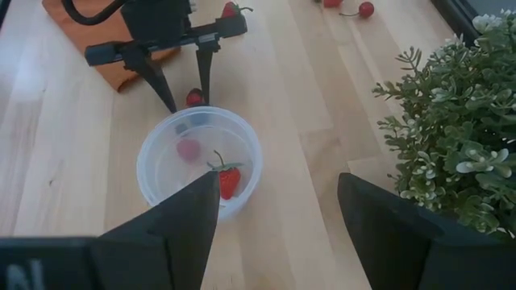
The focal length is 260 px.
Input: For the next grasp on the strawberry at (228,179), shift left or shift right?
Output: Left.
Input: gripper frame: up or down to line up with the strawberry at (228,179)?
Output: Down.
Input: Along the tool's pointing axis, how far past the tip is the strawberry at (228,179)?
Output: 15.4cm.
